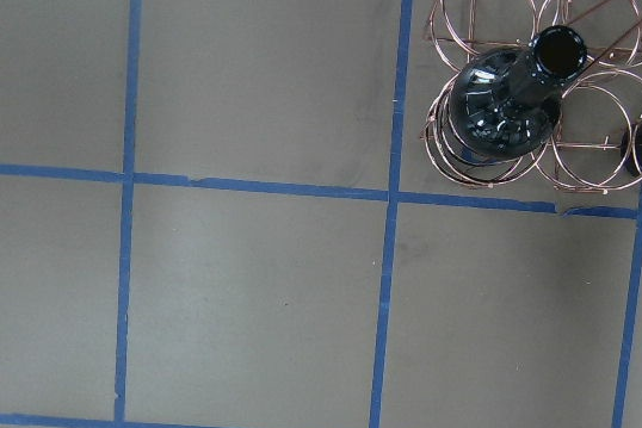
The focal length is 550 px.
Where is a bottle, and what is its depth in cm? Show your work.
Pixel: (505, 101)
Opposite edges: (468, 64), (560, 108)
Span in the image = √((560 − 468)² + (108 − 64)²) = 102 px
Physical span ≈ 6.5 cm
Distance from the camera = focal length × physical span ÷ span in the image = 550 × 6.5 ÷ 102 = 35.0 cm
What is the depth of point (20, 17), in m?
0.490
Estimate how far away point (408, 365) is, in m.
0.533
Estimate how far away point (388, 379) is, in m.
0.534
